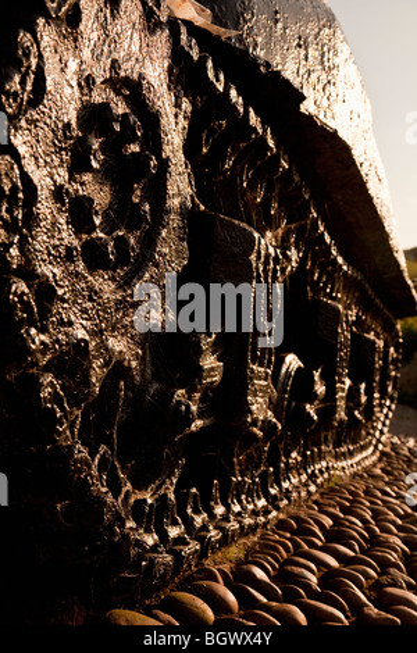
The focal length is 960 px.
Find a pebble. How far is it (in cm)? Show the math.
Position in the image: (128, 618)
Endpoints: (104, 616), (163, 624)
Span in pixels = √((163 − 104)² + (624 − 616)²) = 60 px
True span ≈ 8.5 cm
Depth = focal length × true span / span in pixels = 960 × 8.5 / 60 = 136.0 cm
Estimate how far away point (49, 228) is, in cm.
128.6
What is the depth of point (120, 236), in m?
1.44
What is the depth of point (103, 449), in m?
1.43
